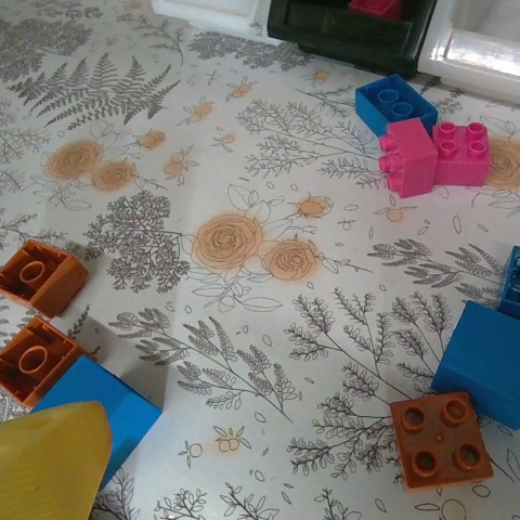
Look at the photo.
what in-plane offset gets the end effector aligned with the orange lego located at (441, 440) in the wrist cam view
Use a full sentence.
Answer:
In the plane at right angles to the fingers, the tool must move to align with the orange lego located at (441, 440) by 47 mm right and 57 mm down.
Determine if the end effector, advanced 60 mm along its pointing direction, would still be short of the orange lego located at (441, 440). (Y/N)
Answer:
N
